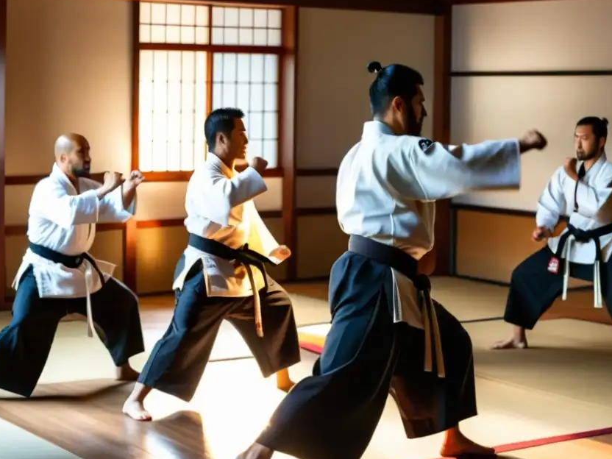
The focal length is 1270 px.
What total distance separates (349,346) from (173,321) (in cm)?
121

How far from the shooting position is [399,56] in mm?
9150

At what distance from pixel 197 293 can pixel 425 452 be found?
1094mm

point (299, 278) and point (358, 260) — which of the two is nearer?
point (358, 260)

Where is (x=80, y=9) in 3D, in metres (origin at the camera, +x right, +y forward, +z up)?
(-1.37, 7.75, 1.34)

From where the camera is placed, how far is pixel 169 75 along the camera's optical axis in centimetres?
821

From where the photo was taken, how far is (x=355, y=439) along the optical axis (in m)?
3.83

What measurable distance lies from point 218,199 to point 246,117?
12.8ft

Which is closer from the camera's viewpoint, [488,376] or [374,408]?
[374,408]

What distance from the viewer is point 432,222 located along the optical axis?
156 inches

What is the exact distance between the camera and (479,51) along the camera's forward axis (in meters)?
9.01

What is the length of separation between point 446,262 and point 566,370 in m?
3.49

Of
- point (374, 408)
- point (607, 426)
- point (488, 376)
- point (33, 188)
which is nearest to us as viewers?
point (374, 408)

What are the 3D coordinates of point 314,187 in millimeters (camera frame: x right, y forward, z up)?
(59, 8894, 296)

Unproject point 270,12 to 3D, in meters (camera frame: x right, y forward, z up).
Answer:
(-0.24, 8.62, 1.47)

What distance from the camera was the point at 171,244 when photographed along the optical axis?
829 cm

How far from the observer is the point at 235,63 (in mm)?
8506

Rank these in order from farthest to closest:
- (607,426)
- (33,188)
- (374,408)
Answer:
(33,188) → (607,426) → (374,408)

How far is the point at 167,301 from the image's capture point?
26.0ft

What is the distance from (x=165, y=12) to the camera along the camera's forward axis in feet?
26.7

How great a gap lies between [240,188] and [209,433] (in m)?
0.91

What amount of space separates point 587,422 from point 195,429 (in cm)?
149

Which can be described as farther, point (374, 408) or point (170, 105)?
point (170, 105)
